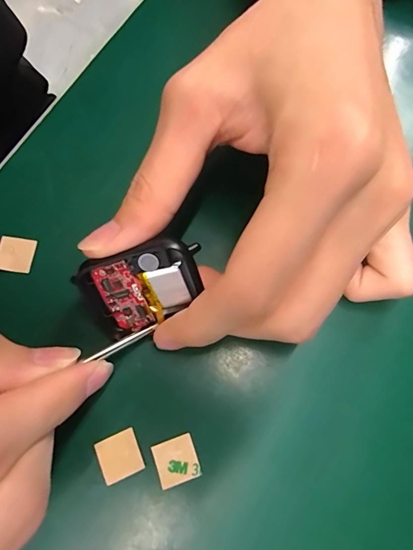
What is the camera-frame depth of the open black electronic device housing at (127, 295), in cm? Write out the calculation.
Opposite edges: (83, 296), (200, 245)
Real size across the line of sight ≈ 4.8 cm
Size in the image = sqrt((200 - 83)^2 + (296 - 245)^2) = 128 px
Focal length ≈ 360 px
Depth = focal length * real size / size in the image = 360 * 4.8 / 128 = 13.5 cm
